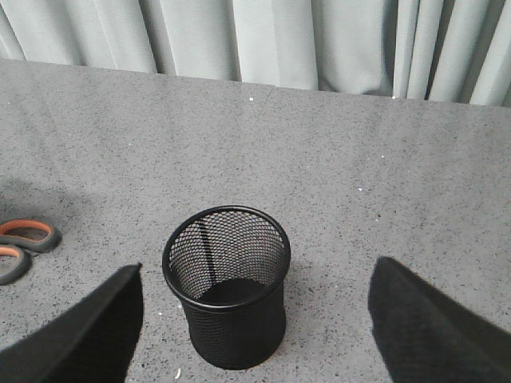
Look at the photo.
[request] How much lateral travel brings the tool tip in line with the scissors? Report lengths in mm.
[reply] left by 248
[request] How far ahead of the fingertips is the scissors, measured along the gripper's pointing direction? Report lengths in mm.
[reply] 261
